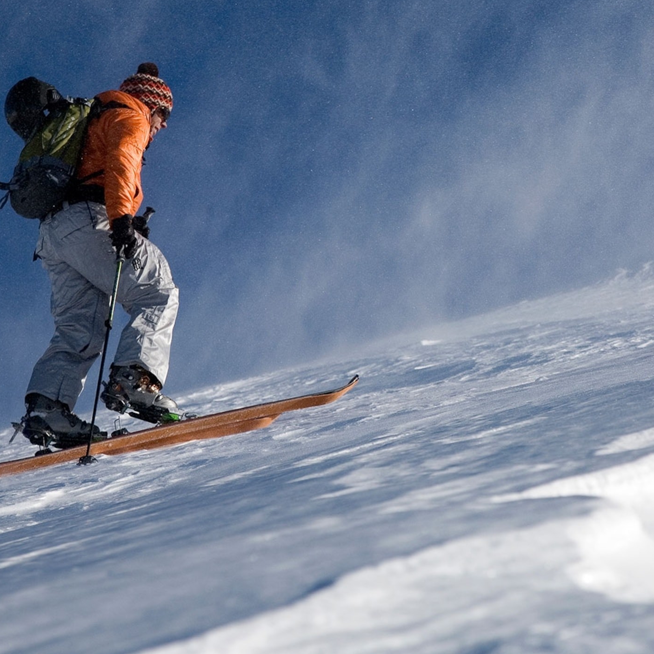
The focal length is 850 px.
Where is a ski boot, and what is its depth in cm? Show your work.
Location: (54, 424)
Endpoints: (24, 416), (105, 437)
Span in the image = sqrt((105 - 24)^2 + (437 - 416)^2) = 84 px
Physical span ≈ 36.6 cm
Depth = focal length * physical span / span in the image = 850 * 36.6 / 84 = 370.4 cm
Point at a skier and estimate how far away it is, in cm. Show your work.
Location: (92, 276)
Endpoints: (84, 441), (141, 64)
Span in the image = sqrt((141 - 84)^2 + (441 - 64)^2) = 381 px
Physical span ≈ 169.9 cm
Depth = focal length * physical span / span in the image = 850 * 169.9 / 381 = 379.0 cm
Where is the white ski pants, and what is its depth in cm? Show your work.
Location: (91, 296)
Endpoints: (75, 401), (94, 204)
Span in the image = sqrt((94 - 75)^2 + (401 - 204)^2) = 198 px
Physical span ≈ 88.7 cm
Depth = focal length * physical span / span in the image = 850 * 88.7 / 198 = 380.8 cm
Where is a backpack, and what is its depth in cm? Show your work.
Location: (44, 146)
Endpoints: (34, 218), (52, 87)
Span in the image = sqrt((52 - 34)^2 + (218 - 87)^2) = 132 px
Physical span ≈ 58.5 cm
Depth = focal length * physical span / span in the image = 850 * 58.5 / 132 = 376.7 cm
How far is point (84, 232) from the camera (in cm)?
376.3
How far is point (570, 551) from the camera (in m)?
1.48
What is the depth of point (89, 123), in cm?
379.8
